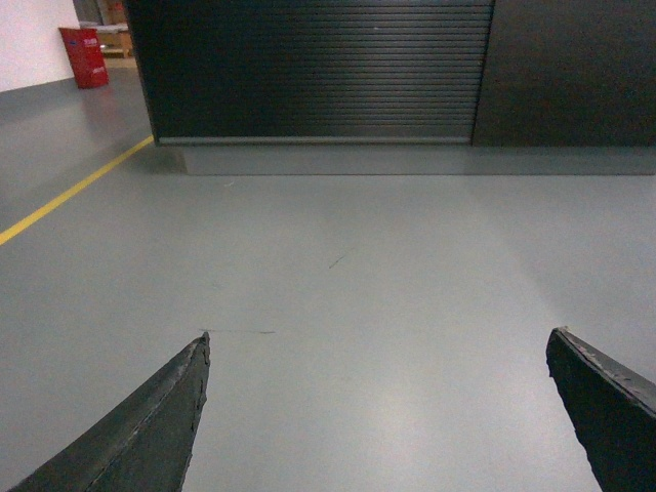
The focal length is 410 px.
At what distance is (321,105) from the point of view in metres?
1.620

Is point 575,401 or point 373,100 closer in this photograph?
point 575,401

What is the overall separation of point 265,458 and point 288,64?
136.9cm

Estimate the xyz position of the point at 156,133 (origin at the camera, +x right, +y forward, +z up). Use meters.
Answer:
(-0.753, 1.714, 0.507)

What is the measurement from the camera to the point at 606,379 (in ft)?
0.263

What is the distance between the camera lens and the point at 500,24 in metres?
1.459

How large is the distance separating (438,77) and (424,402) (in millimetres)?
1244

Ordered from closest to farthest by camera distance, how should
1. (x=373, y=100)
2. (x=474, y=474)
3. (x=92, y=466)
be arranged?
(x=92, y=466) < (x=474, y=474) < (x=373, y=100)

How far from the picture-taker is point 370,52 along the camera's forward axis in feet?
4.993

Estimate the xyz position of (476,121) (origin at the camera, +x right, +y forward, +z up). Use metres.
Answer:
(0.555, 1.632, 0.531)

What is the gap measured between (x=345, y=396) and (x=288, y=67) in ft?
4.114

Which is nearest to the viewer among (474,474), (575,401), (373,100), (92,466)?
(92,466)

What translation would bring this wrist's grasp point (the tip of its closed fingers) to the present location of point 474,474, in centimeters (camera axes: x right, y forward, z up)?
(22.0, 58.2, -34.3)

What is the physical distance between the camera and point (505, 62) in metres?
1.524

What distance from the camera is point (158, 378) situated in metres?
0.083

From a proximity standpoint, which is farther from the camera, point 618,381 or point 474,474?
point 474,474

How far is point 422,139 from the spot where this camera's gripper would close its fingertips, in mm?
1682

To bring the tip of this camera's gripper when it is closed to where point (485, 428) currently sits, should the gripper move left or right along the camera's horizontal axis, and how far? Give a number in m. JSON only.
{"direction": "right", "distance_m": 0.264}

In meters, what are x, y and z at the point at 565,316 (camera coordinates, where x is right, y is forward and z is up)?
(0.570, 1.022, -0.153)

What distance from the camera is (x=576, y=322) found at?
1.001 metres

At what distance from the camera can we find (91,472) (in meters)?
0.063

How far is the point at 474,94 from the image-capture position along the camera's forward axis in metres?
1.588

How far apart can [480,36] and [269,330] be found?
50.89 inches

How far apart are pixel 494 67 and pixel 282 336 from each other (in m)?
1.281

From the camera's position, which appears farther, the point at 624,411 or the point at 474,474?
the point at 474,474

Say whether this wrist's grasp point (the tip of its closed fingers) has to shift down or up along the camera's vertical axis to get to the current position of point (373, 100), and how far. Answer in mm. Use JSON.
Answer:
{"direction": "up", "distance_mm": 626}
